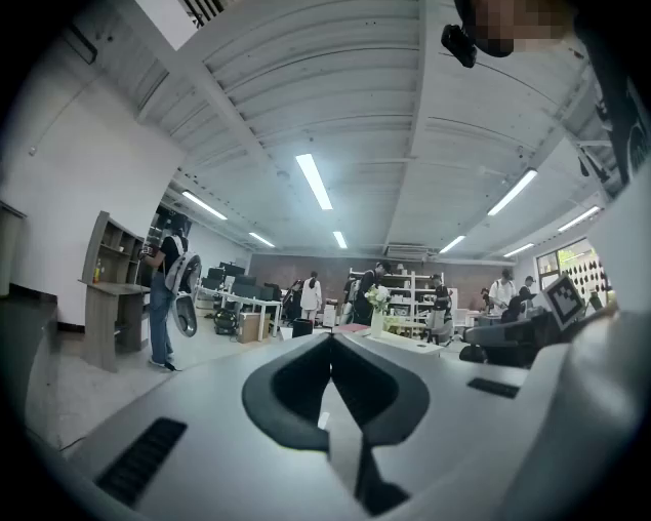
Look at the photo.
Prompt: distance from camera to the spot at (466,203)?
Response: 231 cm

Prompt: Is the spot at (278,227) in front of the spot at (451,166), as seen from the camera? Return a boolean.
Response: False

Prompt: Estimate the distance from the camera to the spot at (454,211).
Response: 266 cm

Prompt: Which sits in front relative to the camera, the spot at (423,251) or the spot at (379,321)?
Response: The spot at (379,321)

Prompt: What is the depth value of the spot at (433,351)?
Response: 66 cm

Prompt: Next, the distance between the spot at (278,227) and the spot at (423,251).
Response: 463 cm

